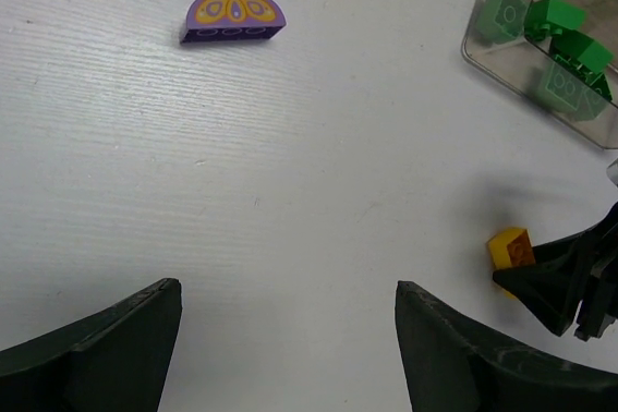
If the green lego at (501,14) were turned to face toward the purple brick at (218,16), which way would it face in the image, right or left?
Left
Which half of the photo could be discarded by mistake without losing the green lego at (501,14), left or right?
Left
